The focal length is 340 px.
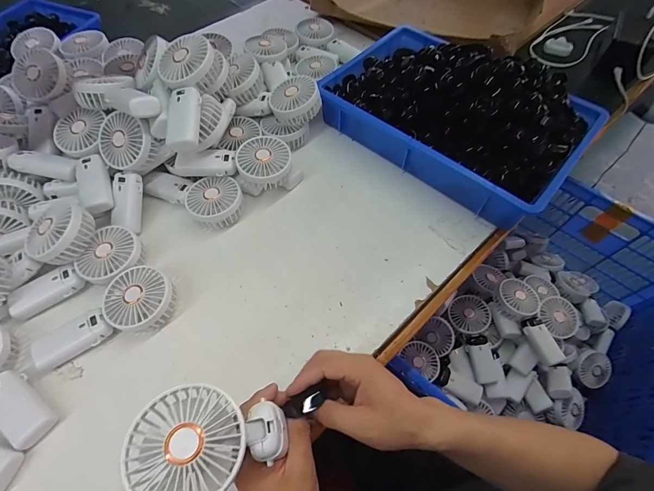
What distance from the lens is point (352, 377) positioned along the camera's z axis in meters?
0.32

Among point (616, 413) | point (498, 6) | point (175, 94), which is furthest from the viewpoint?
point (498, 6)

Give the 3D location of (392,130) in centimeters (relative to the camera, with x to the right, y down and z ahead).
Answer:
(10.9, -19.1, 56.5)

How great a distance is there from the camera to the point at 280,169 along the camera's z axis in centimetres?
53.3

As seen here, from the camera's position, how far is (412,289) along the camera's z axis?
501 millimetres

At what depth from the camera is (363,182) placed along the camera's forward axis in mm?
604

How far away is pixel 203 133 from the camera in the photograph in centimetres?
51.8

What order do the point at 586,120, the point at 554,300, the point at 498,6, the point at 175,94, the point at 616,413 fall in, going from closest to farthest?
1. the point at 175,94
2. the point at 586,120
3. the point at 554,300
4. the point at 616,413
5. the point at 498,6

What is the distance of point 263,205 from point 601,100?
75.9 cm

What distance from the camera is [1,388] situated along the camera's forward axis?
0.41 metres

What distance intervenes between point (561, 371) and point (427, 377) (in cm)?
32.2

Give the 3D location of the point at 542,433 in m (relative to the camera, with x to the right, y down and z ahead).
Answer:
(0.222, 0.194, 0.351)

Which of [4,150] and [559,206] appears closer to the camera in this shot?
[4,150]

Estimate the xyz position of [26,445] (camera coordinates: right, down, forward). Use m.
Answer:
(-0.344, 0.229, 0.391)

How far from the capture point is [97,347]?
463 mm

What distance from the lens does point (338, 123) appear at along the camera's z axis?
652 mm

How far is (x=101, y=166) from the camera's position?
0.53 m

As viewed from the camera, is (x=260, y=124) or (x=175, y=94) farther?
(x=260, y=124)

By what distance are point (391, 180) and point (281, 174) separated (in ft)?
0.64

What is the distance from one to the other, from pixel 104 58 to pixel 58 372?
601mm

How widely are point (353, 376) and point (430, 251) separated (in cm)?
27.5

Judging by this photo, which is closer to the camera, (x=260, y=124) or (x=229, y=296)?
(x=229, y=296)

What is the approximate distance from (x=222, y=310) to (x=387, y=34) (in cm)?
65.8
